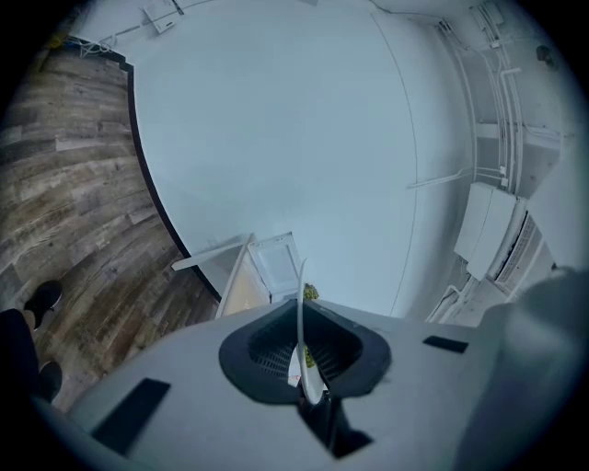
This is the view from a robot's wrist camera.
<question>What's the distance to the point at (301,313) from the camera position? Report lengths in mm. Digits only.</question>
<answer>99</answer>
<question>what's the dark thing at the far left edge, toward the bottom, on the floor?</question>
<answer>It's a person's foot in a dark shoe.</answer>
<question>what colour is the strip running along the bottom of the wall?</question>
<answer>The strip is black.</answer>
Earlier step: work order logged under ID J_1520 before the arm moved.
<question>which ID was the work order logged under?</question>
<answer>J_1520</answer>
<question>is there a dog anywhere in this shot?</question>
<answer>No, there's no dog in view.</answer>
